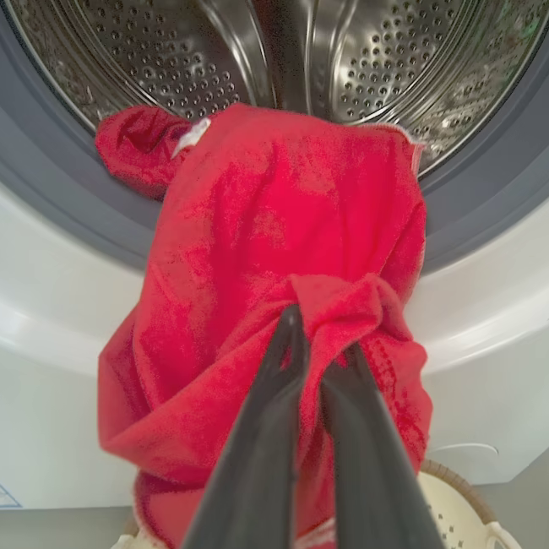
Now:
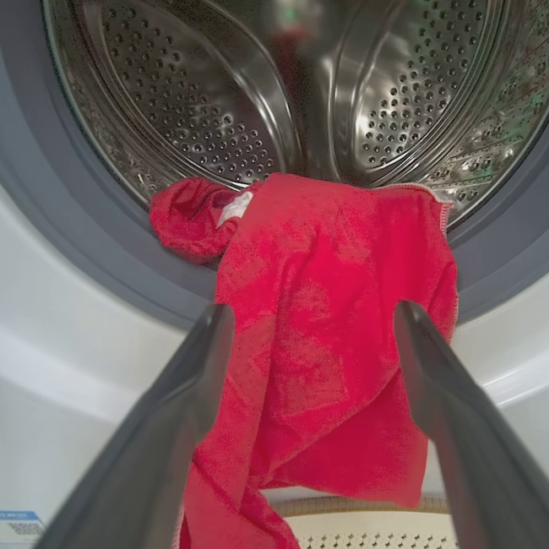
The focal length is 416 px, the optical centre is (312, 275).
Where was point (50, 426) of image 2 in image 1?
out of view
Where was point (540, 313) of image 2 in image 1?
[509, 265]
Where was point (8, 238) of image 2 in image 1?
out of view
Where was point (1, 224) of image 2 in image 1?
out of view
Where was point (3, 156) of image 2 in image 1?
out of view
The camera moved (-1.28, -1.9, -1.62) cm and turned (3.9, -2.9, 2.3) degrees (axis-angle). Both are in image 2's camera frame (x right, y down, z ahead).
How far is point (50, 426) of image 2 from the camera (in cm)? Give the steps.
Match in image 1: out of view, so can't triangulate
Depth by eye ≈ 26.9 cm
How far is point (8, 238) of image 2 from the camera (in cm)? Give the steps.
Match in image 1: out of view, so can't triangulate
Depth by eye ≈ 20.9 cm
